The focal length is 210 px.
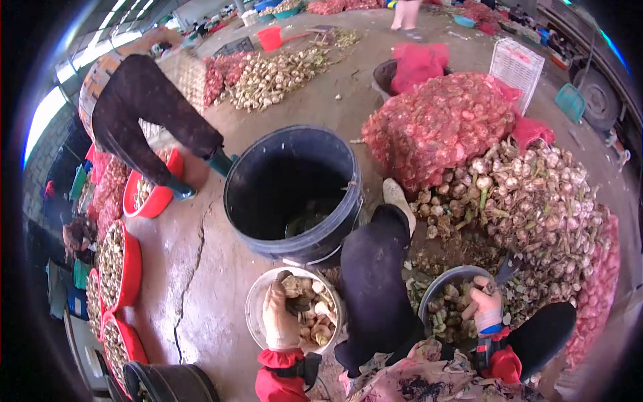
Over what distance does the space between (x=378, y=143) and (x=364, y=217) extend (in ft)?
1.035

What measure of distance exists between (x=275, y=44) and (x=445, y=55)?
1.936m

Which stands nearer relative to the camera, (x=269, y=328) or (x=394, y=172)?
(x=269, y=328)

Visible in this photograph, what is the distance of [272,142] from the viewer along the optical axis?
60.7 cm

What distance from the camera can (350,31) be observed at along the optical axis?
184.6 cm

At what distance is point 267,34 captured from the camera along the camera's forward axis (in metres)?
1.675

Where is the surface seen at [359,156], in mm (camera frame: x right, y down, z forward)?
(94, -247, 990)

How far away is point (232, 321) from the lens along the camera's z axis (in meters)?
0.719

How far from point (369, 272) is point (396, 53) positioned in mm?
1448

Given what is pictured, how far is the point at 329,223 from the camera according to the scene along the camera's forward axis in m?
0.417

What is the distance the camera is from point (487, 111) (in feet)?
1.853

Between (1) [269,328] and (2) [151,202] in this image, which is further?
(2) [151,202]

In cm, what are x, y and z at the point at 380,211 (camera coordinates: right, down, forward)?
(11.4, 1.3, 59.2)

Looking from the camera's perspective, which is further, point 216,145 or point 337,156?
point 216,145

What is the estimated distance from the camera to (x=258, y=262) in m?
0.839

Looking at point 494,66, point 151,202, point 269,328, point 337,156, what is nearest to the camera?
point 269,328

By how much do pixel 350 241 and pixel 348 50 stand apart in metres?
2.044

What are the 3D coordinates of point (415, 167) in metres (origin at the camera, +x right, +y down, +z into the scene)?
(0.266, -0.140, 0.696)

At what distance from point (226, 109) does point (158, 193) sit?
896mm

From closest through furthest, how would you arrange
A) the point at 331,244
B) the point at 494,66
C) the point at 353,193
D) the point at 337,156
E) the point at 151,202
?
1. the point at 353,193
2. the point at 331,244
3. the point at 337,156
4. the point at 494,66
5. the point at 151,202

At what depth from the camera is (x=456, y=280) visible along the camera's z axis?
617 millimetres

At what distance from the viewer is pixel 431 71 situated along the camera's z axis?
88.6 centimetres

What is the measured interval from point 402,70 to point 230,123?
4.076 ft
